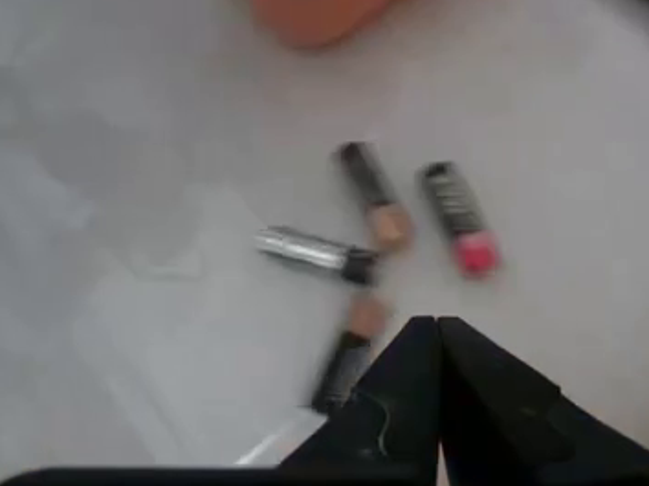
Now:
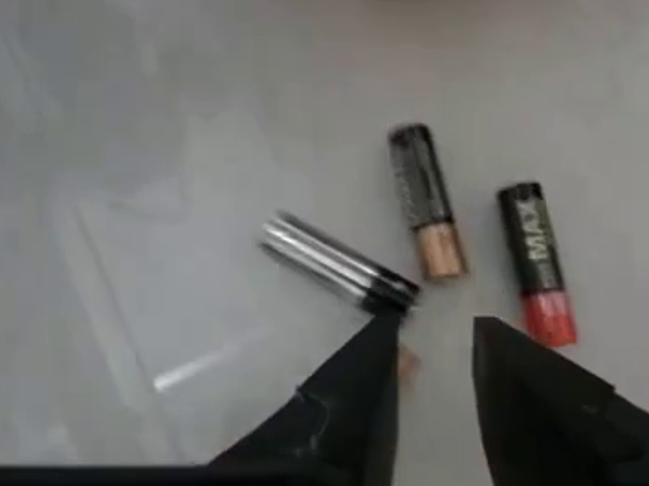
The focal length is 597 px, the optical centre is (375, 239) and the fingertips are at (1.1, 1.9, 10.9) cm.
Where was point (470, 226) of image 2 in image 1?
[407, 203]
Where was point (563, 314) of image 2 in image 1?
[487, 246]
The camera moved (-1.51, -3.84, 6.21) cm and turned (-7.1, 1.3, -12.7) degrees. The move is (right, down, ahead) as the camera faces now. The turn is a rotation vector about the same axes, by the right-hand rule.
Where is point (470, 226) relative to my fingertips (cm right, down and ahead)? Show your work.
Match in image 1: (407, 203)
Lens distortion: small
Without the rotation = (407, 203) rotated by (7.1, -1.3, 12.7) degrees = (409, 135)
Shift in y = 135 - 226 = -91 px
Pixels from centre = 135 - 239 = -104 px
Depth = (focal length · move down - pixels from centre · move ahead) / shift = (597 · (-3.84) - (-104) · 6.21) / (-91) = (-2292.48 - (-645.84)) / (-91) = -1646.64 / (-91) = 18.1 cm
Right of the camera = (x - centre x) · depth / focal length = (470 - 375) · 18.1 / 597 = 2.9 cm
Down from the camera = (y - centre y) · depth / focal length = (226 - 239) · 18.1 / 597 = -0.4 cm
From the fingertips = (right, down, depth) - fingertips = (2.9, -0.4, 18.1) - (1.1, 1.9, 10.9) = (1.8, -2.3, 7.2) cm
Between the fingers? no
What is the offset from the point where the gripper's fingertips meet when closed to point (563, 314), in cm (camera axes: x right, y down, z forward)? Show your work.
Match in image 1: (487, 246)
Lens distortion: small
Without the rotation = (487, 246) rotated by (7.1, -1.3, 12.7) degrees = (477, 196)
Shift in y = 196 - 314 = -118 px
Pixels from centre = 196 - 239 = -43 px
Depth = (focal length · move down - pixels from centre · move ahead) / shift = (597 · (-3.84) - (-43) · 6.21) / (-118) = (-2292.48 - (-267.03)) / (-118) = -2025.45 / (-118) = 17.2 cm
Right of the camera = (x - centre x) · depth / focal length = (563 - 375) · 17.2 / 597 = 5.4 cm
Down from the camera = (y - centre y) · depth / focal length = (314 - 239) · 17.2 / 597 = 2.2 cm
From the fingertips = (right, down, depth) - fingertips = (5.4, 2.2, 17.2) - (1.1, 1.9, 10.9) = (4.3, 0.3, 6.3) cm
Between the fingers? no
